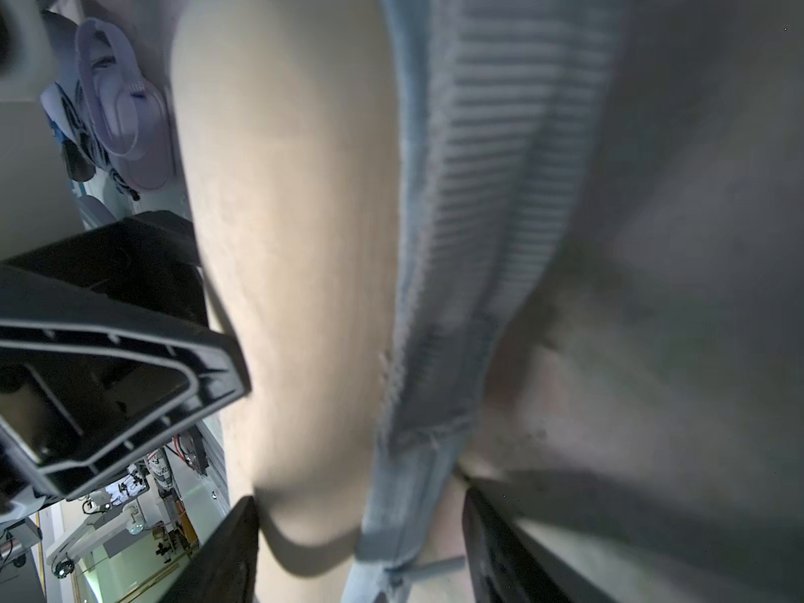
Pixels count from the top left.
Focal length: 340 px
Query: Measure the sideways offset of the beige sleeve at (283, 80) from the jaws.
Result: Left 1.1 cm
Query: gripper cam: up or down to line up with the beige sleeve at (283, 80)?
Result: Up
